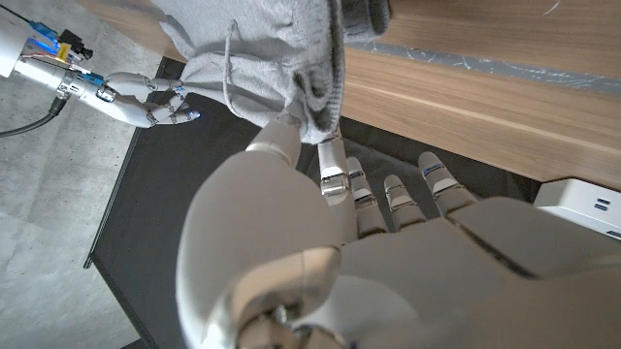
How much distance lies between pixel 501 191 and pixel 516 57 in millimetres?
297

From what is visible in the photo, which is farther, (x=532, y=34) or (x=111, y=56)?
(x=111, y=56)

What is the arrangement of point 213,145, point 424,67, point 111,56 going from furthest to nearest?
point 111,56 > point 213,145 > point 424,67

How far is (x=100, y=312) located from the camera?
3.901ft

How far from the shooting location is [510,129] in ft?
0.925

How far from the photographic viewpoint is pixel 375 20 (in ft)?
0.644

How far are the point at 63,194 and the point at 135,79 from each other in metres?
0.843

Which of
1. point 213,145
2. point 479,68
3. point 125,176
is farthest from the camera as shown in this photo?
point 125,176

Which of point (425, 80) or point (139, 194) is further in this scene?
point (139, 194)

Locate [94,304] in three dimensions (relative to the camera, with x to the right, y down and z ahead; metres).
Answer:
(-1.151, 0.590, 1.148)

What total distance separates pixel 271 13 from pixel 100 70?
0.927 m

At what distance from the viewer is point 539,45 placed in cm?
16.9

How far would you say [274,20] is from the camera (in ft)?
0.820

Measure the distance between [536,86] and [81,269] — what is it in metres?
1.611

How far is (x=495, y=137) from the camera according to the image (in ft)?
1.034

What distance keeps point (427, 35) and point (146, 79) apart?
0.470m

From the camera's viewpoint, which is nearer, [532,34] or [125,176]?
[532,34]

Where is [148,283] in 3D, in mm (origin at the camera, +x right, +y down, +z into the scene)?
(-550, 310, 732)

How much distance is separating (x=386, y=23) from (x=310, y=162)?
362 mm

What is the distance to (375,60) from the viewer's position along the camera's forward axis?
28.0 cm

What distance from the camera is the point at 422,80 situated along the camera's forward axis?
27.3 cm

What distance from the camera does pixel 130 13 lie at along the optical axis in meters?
0.551

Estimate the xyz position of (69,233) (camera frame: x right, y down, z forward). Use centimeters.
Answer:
(-104.2, 19.3, 93.0)
